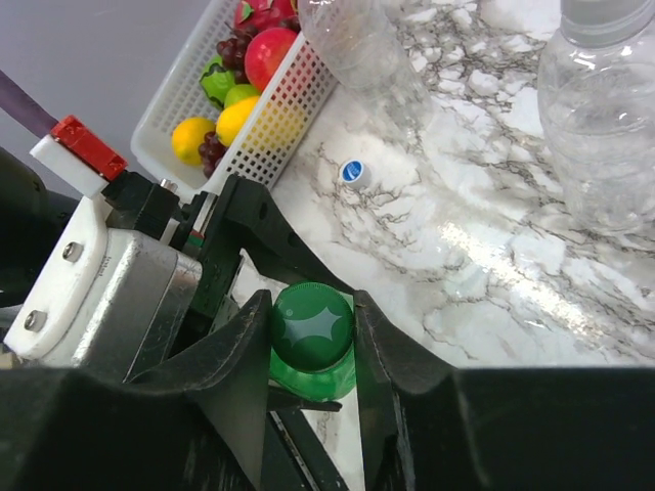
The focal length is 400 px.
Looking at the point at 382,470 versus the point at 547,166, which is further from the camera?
the point at 547,166

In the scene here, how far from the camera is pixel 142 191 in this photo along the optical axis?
0.373ft

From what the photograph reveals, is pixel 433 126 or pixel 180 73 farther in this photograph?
pixel 180 73

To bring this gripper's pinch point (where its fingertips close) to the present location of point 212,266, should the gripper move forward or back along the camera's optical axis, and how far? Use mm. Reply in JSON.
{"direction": "forward", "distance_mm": 29}

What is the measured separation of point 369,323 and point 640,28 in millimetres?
153

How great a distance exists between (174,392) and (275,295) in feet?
1.36

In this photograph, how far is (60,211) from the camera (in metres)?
0.18

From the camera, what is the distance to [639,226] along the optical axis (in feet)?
0.92

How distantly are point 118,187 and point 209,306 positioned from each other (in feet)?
0.29

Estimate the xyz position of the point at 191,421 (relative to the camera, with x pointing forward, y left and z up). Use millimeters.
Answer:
(63, 22, -28)

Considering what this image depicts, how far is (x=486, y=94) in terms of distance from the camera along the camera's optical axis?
15.57 inches

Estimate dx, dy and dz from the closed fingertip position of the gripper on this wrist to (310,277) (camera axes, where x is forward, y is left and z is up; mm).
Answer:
(71, 5, 3)

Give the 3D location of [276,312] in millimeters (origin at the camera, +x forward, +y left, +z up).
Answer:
(139, 18, -22)

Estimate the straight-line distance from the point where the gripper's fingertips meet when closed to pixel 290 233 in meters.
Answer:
0.07

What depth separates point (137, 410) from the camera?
0.05 meters

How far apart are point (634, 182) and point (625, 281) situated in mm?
96

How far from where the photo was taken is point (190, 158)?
1.894 ft

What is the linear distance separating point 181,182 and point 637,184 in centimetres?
51.1

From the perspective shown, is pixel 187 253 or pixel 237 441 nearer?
pixel 237 441

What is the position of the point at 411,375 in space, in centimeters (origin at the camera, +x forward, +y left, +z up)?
(7.2, -1.5, -2.3)

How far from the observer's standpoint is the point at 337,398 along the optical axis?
0.629 feet

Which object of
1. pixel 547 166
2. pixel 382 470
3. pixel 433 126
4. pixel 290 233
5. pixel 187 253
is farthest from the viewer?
pixel 433 126

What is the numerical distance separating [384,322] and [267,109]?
390mm

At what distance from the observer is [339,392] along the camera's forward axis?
0.19 metres

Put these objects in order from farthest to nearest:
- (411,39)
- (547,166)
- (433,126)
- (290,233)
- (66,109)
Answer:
(66,109)
(411,39)
(433,126)
(547,166)
(290,233)

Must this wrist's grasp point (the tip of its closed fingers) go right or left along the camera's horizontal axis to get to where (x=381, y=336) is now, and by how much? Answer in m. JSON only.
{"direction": "right", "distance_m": 0.018}

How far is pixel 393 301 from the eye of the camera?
0.38 m
